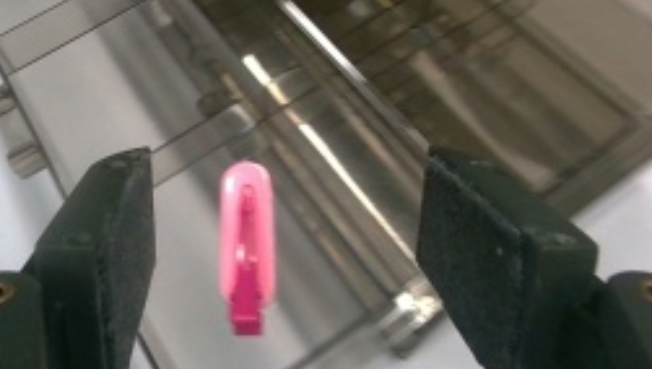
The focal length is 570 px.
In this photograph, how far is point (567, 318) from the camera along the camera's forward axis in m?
0.077

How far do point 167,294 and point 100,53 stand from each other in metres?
0.138

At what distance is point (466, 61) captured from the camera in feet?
0.916

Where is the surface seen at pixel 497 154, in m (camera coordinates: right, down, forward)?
(0.073, -0.013, 0.259)

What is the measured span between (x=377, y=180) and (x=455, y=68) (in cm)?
7.1

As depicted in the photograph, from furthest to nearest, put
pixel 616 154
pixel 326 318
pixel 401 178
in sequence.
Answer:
pixel 401 178
pixel 326 318
pixel 616 154

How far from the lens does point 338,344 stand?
0.128m

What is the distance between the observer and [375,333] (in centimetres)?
13.6

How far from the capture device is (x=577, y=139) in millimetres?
263

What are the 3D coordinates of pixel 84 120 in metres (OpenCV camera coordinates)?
(-0.118, -0.031, 0.262)

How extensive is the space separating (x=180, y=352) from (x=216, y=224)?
5.5cm

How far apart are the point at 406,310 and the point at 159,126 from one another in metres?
0.167

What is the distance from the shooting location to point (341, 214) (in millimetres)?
244

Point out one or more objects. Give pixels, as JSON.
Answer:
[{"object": "pink clip", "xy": [245, 242]}]

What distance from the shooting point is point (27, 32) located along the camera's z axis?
0.181 m

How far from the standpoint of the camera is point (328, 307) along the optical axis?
228 mm

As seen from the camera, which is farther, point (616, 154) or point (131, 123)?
point (131, 123)

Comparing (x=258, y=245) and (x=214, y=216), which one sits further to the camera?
(x=214, y=216)
